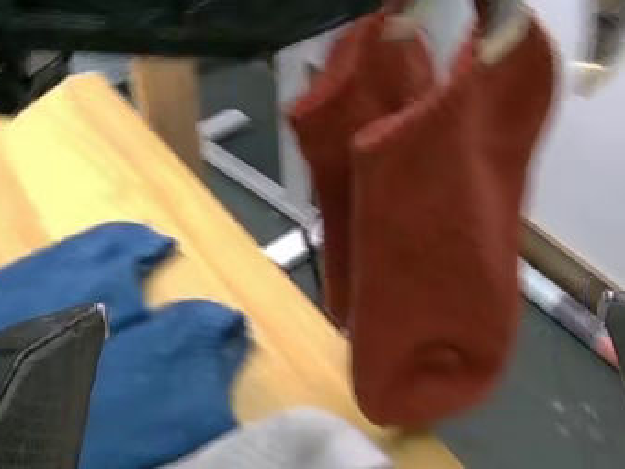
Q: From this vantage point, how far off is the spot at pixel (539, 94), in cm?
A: Approx. 26.6 cm.
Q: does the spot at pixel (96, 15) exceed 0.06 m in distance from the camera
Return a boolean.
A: True
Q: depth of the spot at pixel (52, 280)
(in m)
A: Approx. 0.410 m.
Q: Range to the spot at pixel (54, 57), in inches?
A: Approx. 5.9 in.
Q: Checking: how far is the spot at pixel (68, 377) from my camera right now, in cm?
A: Approx. 8.9 cm.
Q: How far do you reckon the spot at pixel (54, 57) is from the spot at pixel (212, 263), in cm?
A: Approx. 28.2 cm.
